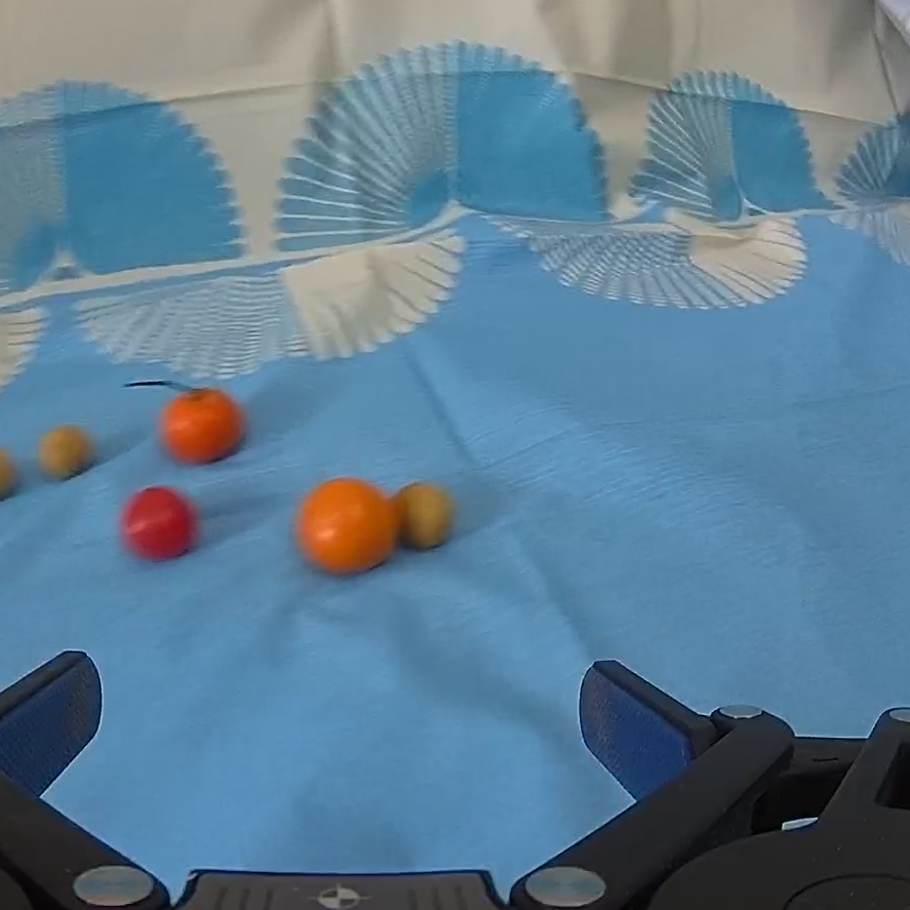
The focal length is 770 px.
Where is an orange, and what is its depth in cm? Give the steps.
Position in the image: (347, 520)
Edge pixels: (295, 525), (397, 525)
Apparent size = 397 − 295 = 102 px
Real size ≈ 3.9 cm
Depth = focal length × real size ÷ apparent size = 770 × 3.9 ÷ 102 = 29.4 cm
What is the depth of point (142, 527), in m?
0.299
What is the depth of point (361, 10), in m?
0.488
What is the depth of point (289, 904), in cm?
5.6
